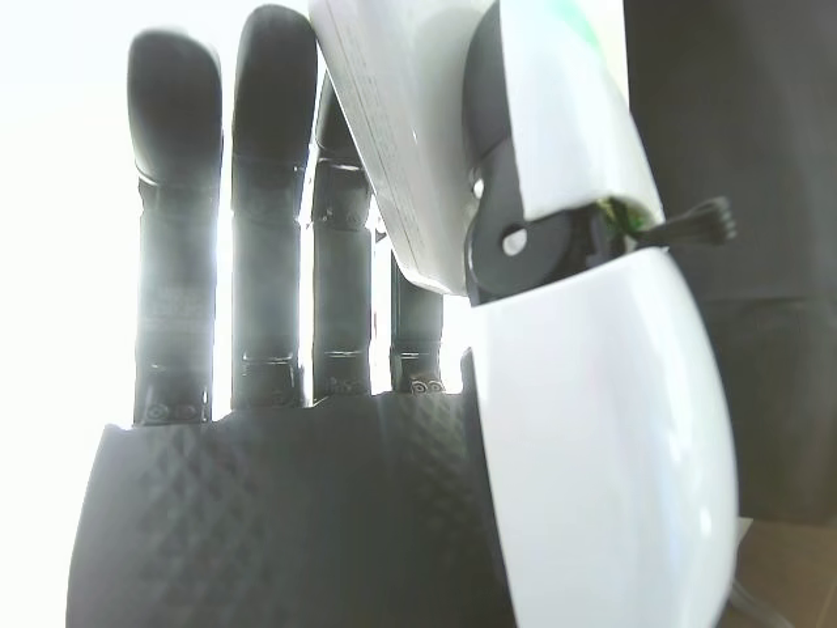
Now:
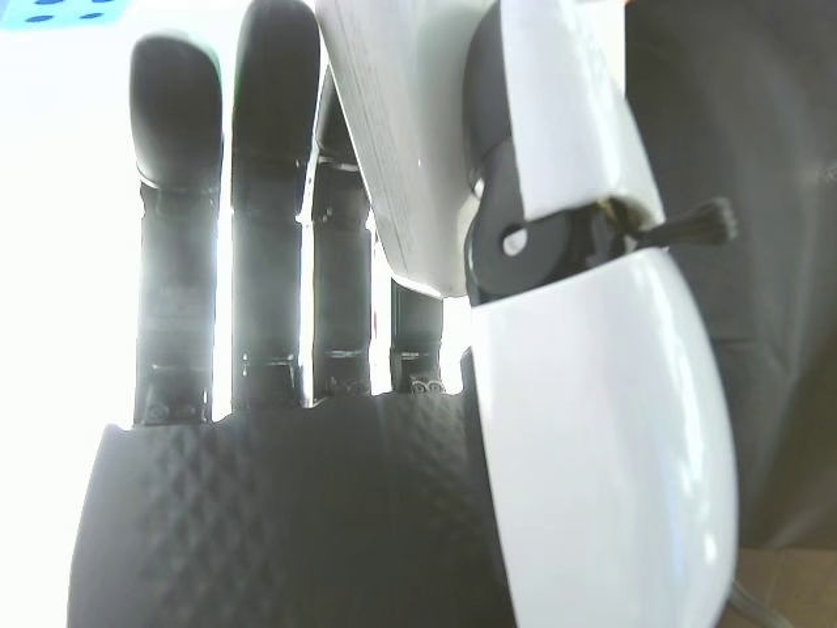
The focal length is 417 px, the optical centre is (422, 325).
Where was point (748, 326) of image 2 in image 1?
[807, 283]
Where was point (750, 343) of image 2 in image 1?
[809, 301]
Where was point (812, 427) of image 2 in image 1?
out of view
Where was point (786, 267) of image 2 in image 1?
out of view
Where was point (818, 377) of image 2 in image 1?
out of view
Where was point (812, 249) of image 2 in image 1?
out of view
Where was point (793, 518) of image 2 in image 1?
out of view
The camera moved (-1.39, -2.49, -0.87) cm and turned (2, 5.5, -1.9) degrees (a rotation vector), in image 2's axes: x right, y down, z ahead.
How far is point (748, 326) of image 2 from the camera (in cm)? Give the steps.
In image 1: (807, 283)
Lens distortion: too large to triangulate
Estimated depth: about 65.3 cm
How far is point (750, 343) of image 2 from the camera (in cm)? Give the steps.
In image 1: (809, 301)
Lens distortion: too large to triangulate
Estimated depth: about 65.9 cm
